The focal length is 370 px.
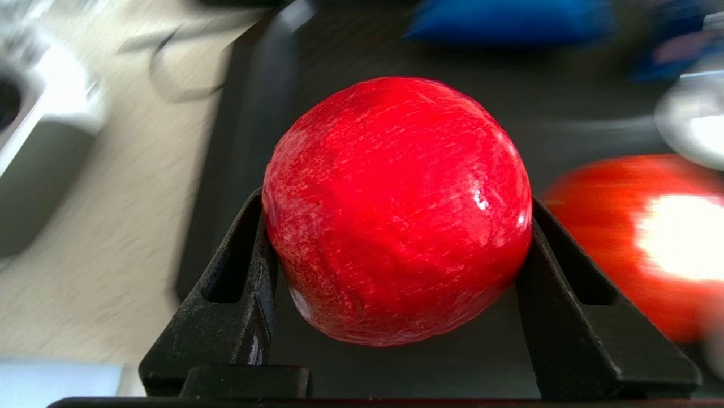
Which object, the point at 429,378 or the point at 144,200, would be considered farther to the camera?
the point at 144,200

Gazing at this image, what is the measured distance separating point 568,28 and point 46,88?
360 millimetres

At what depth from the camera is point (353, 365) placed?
0.203m

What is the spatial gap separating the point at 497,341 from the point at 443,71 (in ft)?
0.650

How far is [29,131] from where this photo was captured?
23.8cm

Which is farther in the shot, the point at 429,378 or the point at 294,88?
the point at 294,88

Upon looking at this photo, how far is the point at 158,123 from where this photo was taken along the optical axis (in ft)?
0.972

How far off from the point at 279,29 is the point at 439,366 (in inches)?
11.08

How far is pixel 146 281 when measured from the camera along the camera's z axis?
0.247m

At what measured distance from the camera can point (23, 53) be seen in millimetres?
255

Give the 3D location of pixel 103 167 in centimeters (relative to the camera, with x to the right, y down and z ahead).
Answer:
(-20.3, -2.8, 28.4)

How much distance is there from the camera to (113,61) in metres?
0.323

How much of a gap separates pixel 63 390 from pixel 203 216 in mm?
137

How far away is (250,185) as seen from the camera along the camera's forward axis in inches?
9.97

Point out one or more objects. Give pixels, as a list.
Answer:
- dark tray (324, 64)

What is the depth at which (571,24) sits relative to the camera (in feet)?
0.824

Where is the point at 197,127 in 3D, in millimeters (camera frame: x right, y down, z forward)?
(-132, -60, 291)
